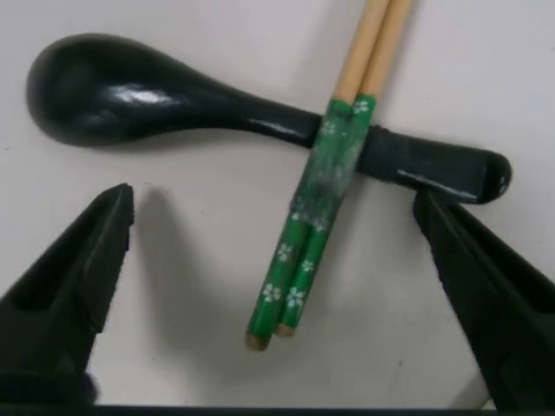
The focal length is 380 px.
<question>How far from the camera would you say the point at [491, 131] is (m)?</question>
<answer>approximately 0.137 meters</answer>
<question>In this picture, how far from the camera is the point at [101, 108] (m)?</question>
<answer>approximately 0.116 meters</answer>
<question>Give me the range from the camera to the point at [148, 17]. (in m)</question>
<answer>approximately 0.137 meters</answer>
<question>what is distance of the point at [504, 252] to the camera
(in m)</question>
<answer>approximately 0.093 meters</answer>
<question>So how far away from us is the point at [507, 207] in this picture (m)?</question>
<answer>approximately 0.137 meters</answer>
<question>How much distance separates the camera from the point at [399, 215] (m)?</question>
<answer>approximately 0.135 meters</answer>
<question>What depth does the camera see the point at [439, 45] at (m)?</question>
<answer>approximately 0.138 meters</answer>
